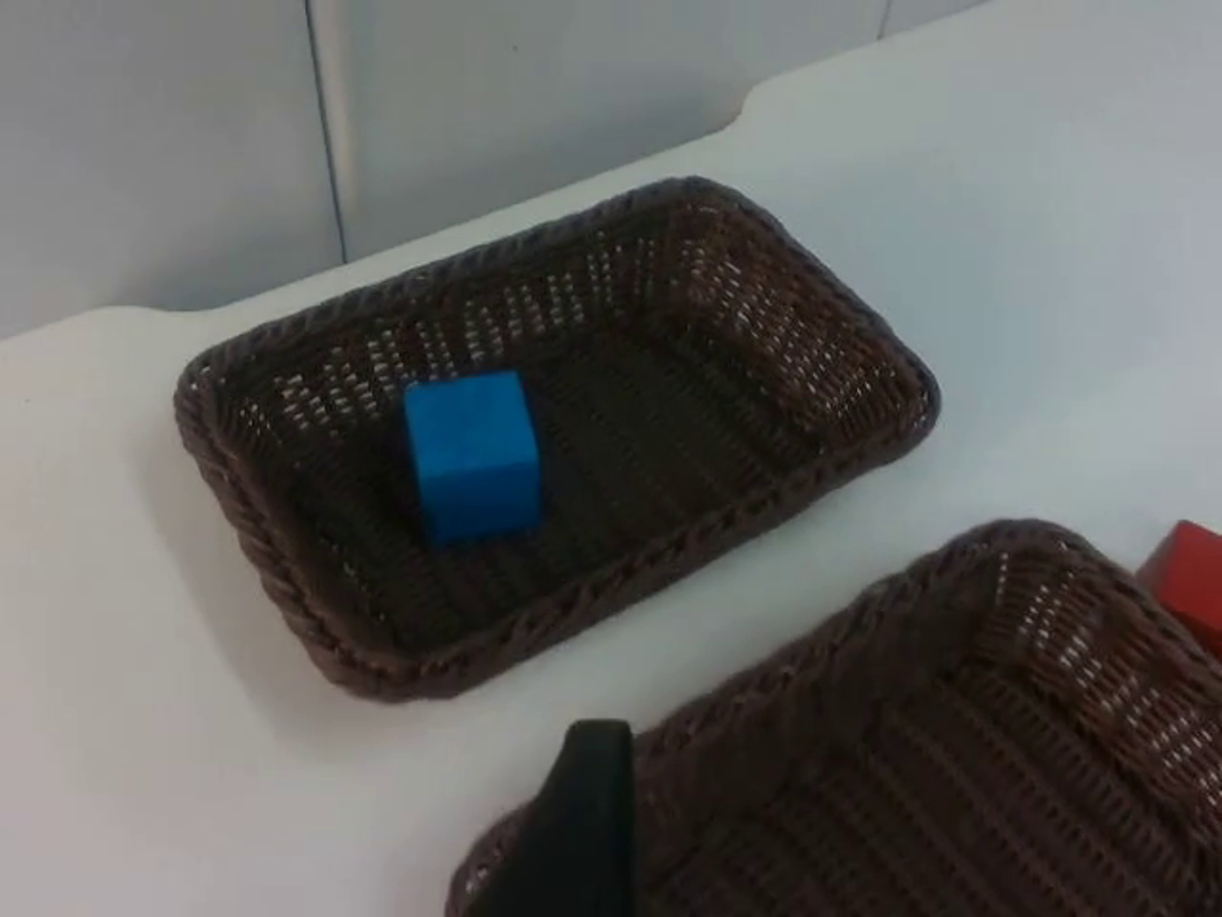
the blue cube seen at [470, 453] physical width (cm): 5
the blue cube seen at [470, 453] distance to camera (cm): 47
